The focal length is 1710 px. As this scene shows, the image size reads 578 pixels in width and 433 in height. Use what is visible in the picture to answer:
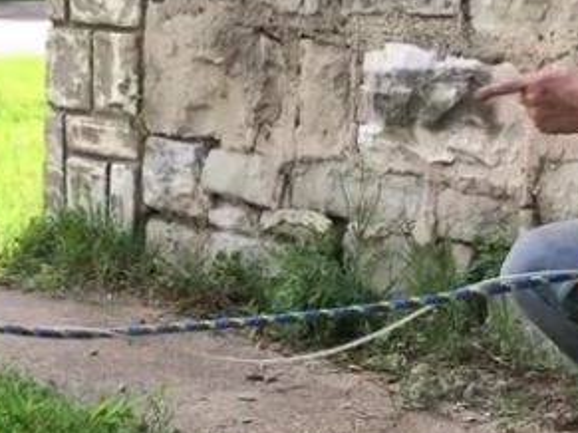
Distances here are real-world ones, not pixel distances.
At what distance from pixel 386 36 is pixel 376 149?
0.28 meters

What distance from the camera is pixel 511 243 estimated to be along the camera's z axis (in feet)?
13.1

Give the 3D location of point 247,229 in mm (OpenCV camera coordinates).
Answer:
(-114, 35, 4668)

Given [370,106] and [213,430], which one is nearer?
[213,430]

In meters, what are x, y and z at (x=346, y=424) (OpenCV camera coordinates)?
(0.12, 0.44, 3.66)

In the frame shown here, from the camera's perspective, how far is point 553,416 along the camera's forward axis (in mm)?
3660

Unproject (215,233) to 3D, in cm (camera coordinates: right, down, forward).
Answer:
(-20, 5, 475)

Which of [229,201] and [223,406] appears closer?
[223,406]

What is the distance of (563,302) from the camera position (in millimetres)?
3159

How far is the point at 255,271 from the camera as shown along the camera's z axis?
4631 millimetres

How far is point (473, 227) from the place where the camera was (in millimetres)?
4091

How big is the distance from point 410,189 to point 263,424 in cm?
85

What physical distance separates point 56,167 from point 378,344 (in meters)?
1.53

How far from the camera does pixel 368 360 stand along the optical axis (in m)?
4.10

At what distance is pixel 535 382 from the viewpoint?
385 cm

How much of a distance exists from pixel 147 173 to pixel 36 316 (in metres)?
0.62

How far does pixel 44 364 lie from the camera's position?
13.4 feet

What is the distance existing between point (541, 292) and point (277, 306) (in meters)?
1.26

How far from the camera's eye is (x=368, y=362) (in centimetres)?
409

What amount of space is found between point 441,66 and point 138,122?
1159 millimetres
